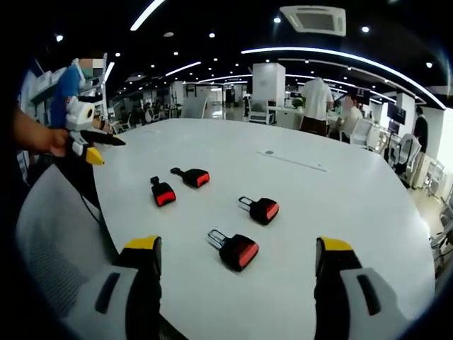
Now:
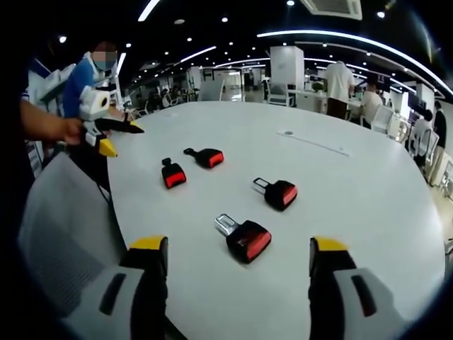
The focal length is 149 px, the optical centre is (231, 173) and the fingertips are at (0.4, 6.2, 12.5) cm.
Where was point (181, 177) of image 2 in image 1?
[171, 196]
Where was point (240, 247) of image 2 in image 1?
[233, 257]
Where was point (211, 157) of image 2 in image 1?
[198, 177]
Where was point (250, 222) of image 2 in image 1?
[239, 236]
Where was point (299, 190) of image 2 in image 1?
[281, 206]
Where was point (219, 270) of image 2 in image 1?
[214, 279]
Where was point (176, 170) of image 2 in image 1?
[166, 189]
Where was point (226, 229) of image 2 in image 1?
[218, 243]
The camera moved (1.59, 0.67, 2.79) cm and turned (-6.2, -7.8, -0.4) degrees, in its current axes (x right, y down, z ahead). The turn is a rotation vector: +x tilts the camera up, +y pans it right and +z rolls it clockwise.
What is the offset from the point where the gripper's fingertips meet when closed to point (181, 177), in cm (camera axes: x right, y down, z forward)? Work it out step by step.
Same point in image 1: (171, 196)
Lens distortion: too large to triangulate
Depth by eye ~ 32.1 cm
Right of the camera ~ -11.2 cm
Down from the camera ~ 1.0 cm
From the fingertips = (right, down, depth) - fingertips = (-11.2, 1.0, 32.1) - (0.4, 6.2, 12.5) = (-11.6, -5.2, 19.6) cm
Would closing now pinch that exact spot? no
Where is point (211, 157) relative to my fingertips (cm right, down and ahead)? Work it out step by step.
Same point in image 1: (198, 177)
Lens distortion: small
Corrected for the turn = (198, 177) rotated by (6.2, 7.8, 0.4) degrees = (219, 161)
Shift in x = 219 - 211 = 8 px, too small to triangulate
Depth by eye ~ 36.0 cm
Right of the camera ~ -5.0 cm
Down from the camera ~ -3.8 cm
From the fingertips = (right, down, depth) - fingertips = (-5.0, -3.8, 36.0) - (0.4, 6.2, 12.5) = (-5.4, -10.0, 23.5) cm
Would closing now pinch that exact spot? no
